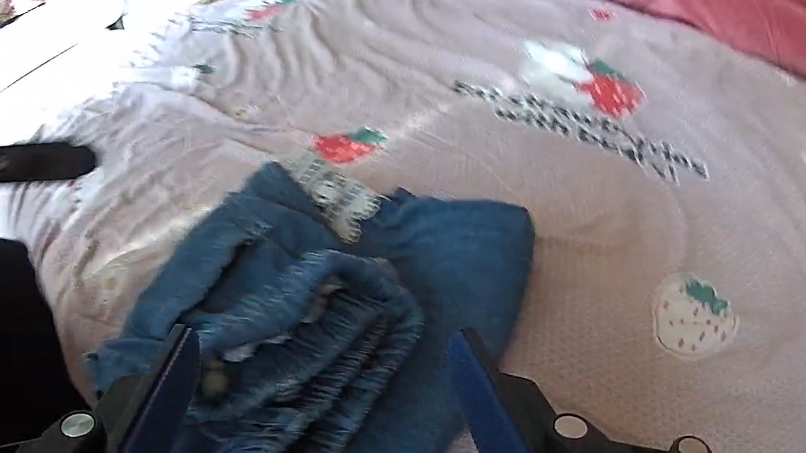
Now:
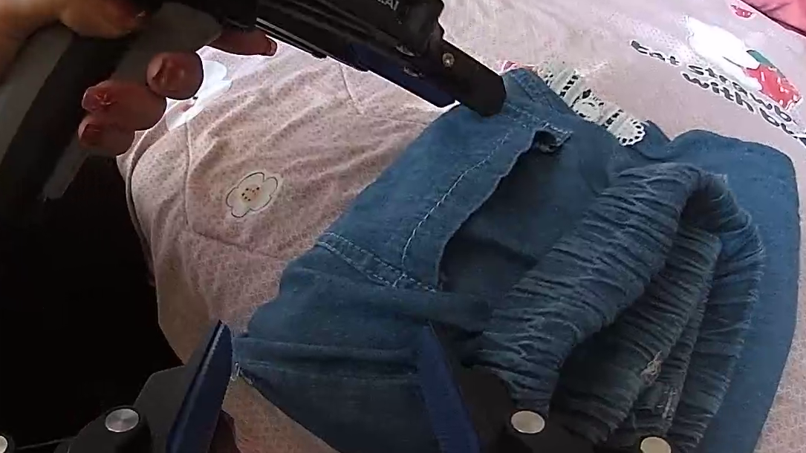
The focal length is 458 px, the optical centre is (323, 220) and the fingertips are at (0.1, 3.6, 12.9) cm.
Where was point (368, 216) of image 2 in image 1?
[148, 310]
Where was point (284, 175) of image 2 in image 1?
[130, 267]
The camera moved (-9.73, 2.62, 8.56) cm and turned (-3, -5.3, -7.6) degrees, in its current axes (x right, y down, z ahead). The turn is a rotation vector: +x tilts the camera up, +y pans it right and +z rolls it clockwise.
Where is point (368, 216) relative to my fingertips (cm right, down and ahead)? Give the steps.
Same point in image 1: (148, 310)
Lens distortion: too large to triangulate
Estimated depth ≈ 16.5 cm
Right of the camera = (x - centre x) * depth / focal length = (368 - 323) * 16.5 / 458 = 1.6 cm
Down from the camera = (y - centre y) * depth / focal length = (216 - 220) * 16.5 / 458 = -0.1 cm
Offset = (right, down, depth) - fingertips = (1.6, -0.1, 16.5) - (0.1, 3.6, 12.9) = (1.5, -3.7, 3.6) cm
Between the fingers? no
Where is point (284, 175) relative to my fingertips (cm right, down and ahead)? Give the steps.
Same point in image 1: (130, 267)
Lens distortion: too large to triangulate
Estimated depth ≈ 25.2 cm
Right of the camera = (x - centre x) * depth / focal length = (284 - 323) * 25.2 / 458 = -2.1 cm
Down from the camera = (y - centre y) * depth / focal length = (175 - 220) * 25.2 / 458 = -2.5 cm
Offset = (right, down, depth) - fingertips = (-2.1, -2.5, 25.2) - (0.1, 3.6, 12.9) = (-2.2, -6.1, 12.3) cm
Between the fingers? no
